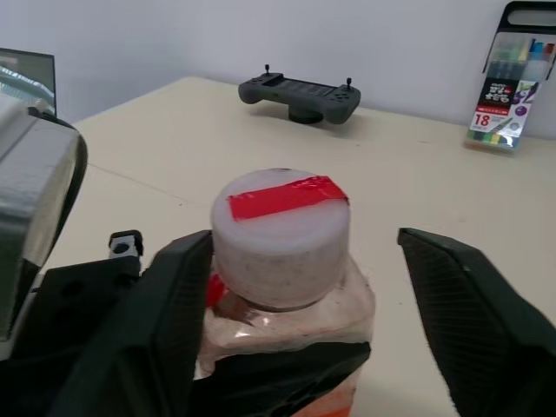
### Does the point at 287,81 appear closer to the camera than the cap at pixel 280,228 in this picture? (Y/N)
N

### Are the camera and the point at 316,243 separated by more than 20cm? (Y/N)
N

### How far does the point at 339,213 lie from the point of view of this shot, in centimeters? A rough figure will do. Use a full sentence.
The camera is separated from the point at 339,213 by 9cm.

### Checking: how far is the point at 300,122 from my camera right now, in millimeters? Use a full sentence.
Looking through the camera, the point at 300,122 is about 596mm away.

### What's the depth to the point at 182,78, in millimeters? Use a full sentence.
The estimated depth of the point at 182,78 from the camera is 831mm.

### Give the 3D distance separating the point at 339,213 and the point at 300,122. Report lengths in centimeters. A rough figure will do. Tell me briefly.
Straight-line distance, the point at 339,213 to the point at 300,122: 53cm.

